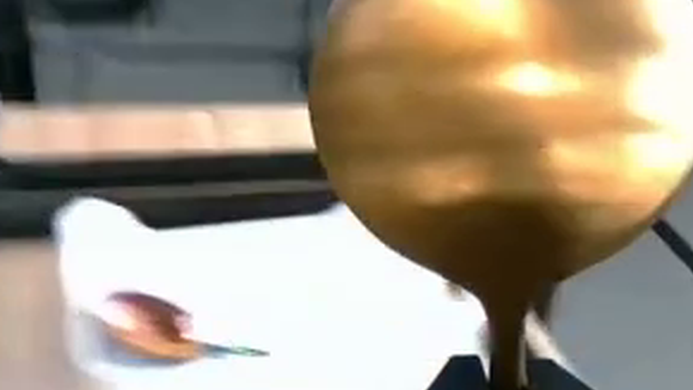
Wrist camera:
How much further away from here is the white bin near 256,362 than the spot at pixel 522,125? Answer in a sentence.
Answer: Along the optical axis, the white bin near 256,362 is offset behind the spot at pixel 522,125 by 25.0 cm.
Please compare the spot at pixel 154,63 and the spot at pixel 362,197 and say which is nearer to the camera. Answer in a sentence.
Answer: Of the spot at pixel 154,63 and the spot at pixel 362,197, the lower depth value goes to the spot at pixel 362,197.
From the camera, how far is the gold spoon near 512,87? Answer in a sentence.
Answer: From the lens, the gold spoon near 512,87 is about 8.7 cm away.
